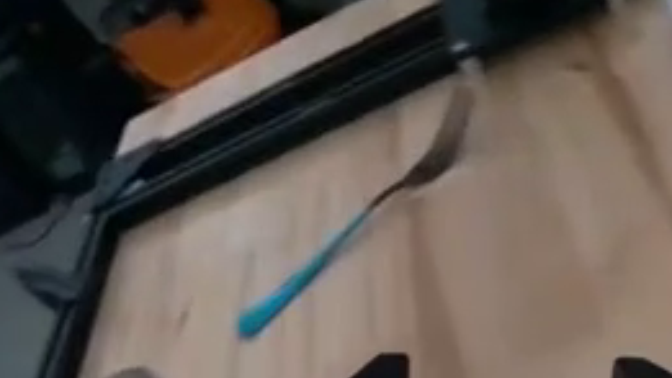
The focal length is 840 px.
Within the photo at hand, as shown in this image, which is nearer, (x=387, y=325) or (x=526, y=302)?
(x=526, y=302)

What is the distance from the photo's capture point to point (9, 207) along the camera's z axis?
119.64 inches

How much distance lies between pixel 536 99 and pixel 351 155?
0.450 feet

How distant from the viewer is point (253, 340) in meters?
0.497

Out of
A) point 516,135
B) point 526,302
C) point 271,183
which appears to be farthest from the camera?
point 271,183

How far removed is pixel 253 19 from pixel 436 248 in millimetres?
2282

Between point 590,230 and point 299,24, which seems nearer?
point 590,230

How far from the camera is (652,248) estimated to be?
0.381 m

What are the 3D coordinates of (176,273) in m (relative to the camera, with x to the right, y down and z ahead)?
(-0.109, 0.060, 0.597)

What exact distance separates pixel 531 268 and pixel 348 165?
19.4cm

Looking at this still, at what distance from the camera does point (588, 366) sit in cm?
35.4

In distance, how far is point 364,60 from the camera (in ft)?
2.121

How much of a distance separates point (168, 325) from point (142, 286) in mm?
63

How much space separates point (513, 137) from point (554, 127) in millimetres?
26

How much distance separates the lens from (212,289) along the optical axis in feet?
1.836

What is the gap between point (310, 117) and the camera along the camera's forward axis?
0.623 m

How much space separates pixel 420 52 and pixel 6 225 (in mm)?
2774

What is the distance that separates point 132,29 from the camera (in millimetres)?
2592

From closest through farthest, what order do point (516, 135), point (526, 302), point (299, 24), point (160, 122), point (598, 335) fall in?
point (598, 335) → point (526, 302) → point (516, 135) → point (160, 122) → point (299, 24)

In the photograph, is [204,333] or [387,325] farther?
[204,333]

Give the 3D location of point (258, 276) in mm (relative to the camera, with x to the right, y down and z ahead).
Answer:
(-48, 57, 542)

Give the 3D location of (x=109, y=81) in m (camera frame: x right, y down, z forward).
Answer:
(-0.732, -0.350, 2.910)

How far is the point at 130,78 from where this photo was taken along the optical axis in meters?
2.943
